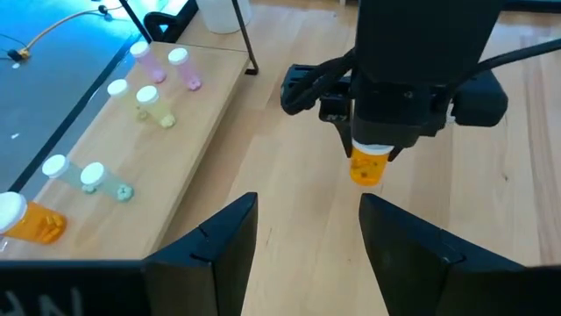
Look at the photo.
Dragging the pink bottle at 145,57 to the right in the image: away from the centre or toward the centre? Return JSON.
=> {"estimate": "toward the centre"}
If a finger tracing straight across the picture must touch the yellowish bottle at 369,156 before the pink bottle at 145,57, does it start from the right or left? Return JSON.
=> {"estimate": "right"}
If the orange bottle at 33,224 were pushed directly away from the yellowish bottle at 369,156, would it move to the right or left in the image? Return JSON.
=> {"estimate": "left"}
A scanner reads this picture one horizontal line at a time, beginning with the top line. Which of the pink bottle at 145,57 or the yellowish bottle at 369,156 does it reach first? Return JSON.
=> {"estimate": "the pink bottle"}
